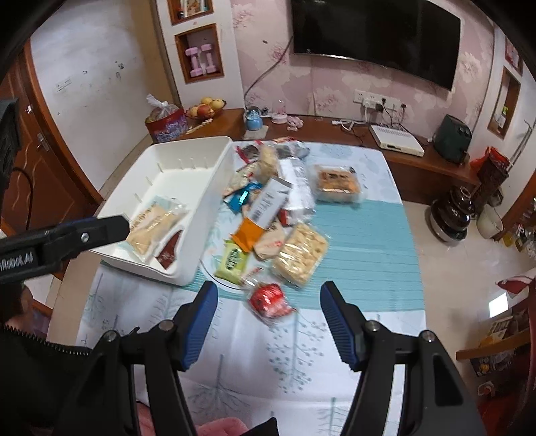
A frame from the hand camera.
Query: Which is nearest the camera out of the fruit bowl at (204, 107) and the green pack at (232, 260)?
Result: For the fruit bowl at (204, 107) versus the green pack at (232, 260), closer to the camera is the green pack.
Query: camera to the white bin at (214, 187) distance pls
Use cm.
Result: The white bin at (214, 187) lies at roughly 35.6 cm from the camera.
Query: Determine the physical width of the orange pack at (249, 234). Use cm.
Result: The physical width of the orange pack at (249, 234) comes out to 4.1 cm.
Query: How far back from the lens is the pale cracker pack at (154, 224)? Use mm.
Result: Seen from the camera, the pale cracker pack at (154, 224) lies at a depth of 352 mm.
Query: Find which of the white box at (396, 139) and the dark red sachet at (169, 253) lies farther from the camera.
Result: From the camera's viewpoint, the farther of the white box at (396, 139) and the dark red sachet at (169, 253) is the white box.
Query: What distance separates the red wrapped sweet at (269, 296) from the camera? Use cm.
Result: The camera is separated from the red wrapped sweet at (269, 296) by 26.6 cm.
